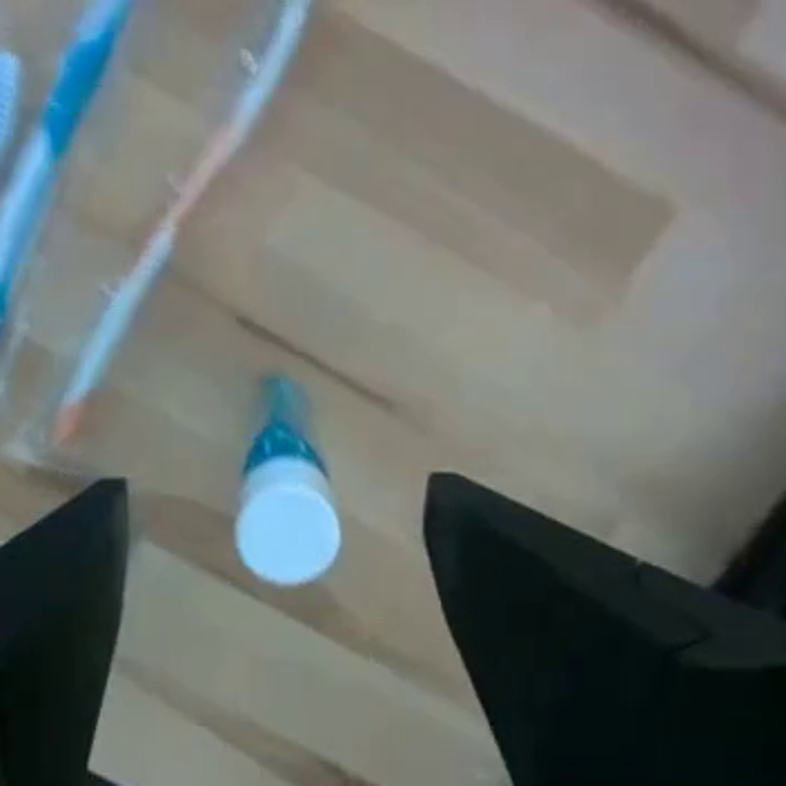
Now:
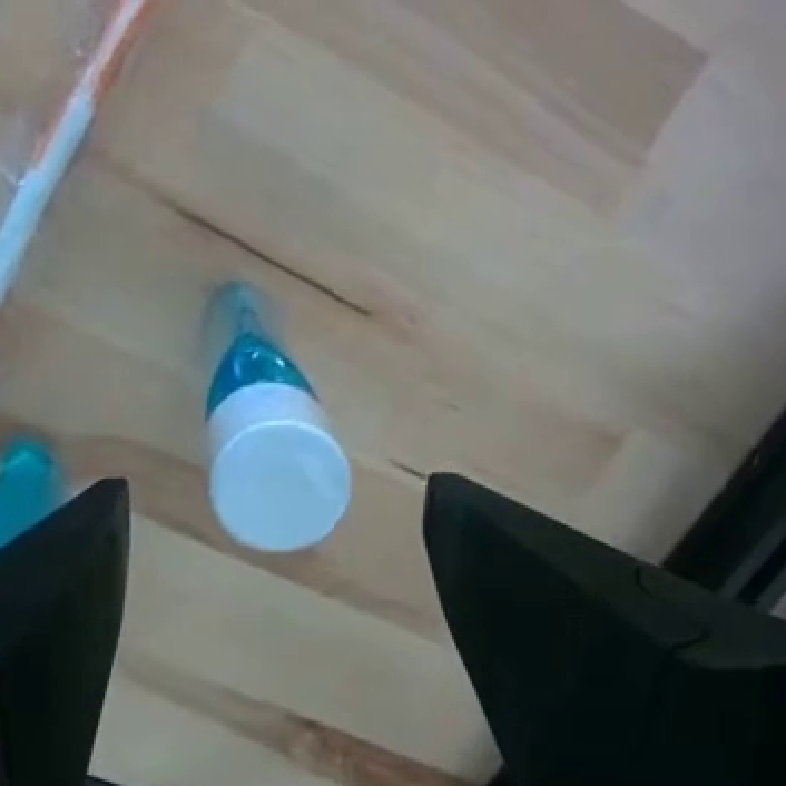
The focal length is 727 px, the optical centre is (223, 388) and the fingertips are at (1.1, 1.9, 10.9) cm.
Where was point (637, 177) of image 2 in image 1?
[619, 304]
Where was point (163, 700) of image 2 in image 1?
[203, 732]
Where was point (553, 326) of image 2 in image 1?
[547, 424]
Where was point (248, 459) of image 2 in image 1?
[262, 509]
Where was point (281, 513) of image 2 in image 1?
[285, 551]
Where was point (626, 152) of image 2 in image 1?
[609, 283]
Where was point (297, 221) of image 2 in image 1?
[331, 330]
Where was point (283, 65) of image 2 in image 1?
[324, 212]
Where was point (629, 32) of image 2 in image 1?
[609, 190]
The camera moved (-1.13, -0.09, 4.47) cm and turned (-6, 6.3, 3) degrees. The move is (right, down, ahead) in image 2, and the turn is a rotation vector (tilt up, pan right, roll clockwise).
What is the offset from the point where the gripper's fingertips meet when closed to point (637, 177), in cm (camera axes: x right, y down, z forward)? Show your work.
Match in image 1: (619, 304)
Lens distortion: small
With the camera's turn undone = (619, 304) rotated by (6, -6.3, -3) degrees = (520, 214)
Parallax in x = 520 - 637 = -117 px
Pixels from centre = 520 - 223 = 297 px
Depth = (focal length × move right - pixels from centre × move ahead) / parallax = (727 × (-1.13) - 297 × 4.47) / (-117) = (-821.51 - 1327.59) / (-117) = -2149.1 / (-117) = 18.4 cm
Right of the camera = (x - centre x) × depth / focal length = (637 - 223) × 18.4 / 727 = 10.5 cm
Down from the camera = (y - centre y) × depth / focal length = (177 - 388) × 18.4 / 727 = -5.3 cm
Offset = (right, down, depth) - fingertips = (10.5, -5.3, 18.4) - (1.1, 1.9, 10.9) = (9.4, -7.2, 7.5) cm
Is that point where the fingertips would close? no
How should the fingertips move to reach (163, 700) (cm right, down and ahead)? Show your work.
Match in image 1: (203, 732)
Lens distortion: small
With the camera's turn undone = (203, 732) rotated by (6, -6.3, -3) degrees = (141, 648)
Parallax in y = 648 - 700 = -52 px
Pixels from centre = 648 - 388 = 260 px
Depth = (focal length × move down - pixels from centre × move ahead) / parallax = (727 × (-0.09) - 260 × 4.47) / (-52) = (-65.43 - 1162.2) / (-52) = -1227.63 / (-52) = 23.6 cm
Right of the camera = (x - centre x) × depth / focal length = (163 - 223) × 23.6 / 727 = -1.9 cm
Down from the camera = (y - centre y) × depth / focal length = (700 - 388) × 23.6 / 727 = 10.1 cm
Offset = (right, down, depth) - fingertips = (-1.9, 10.1, 23.6) - (1.1, 1.9, 10.9) = (-3.0, 8.2, 12.7) cm
Is that point where the fingertips would close? no
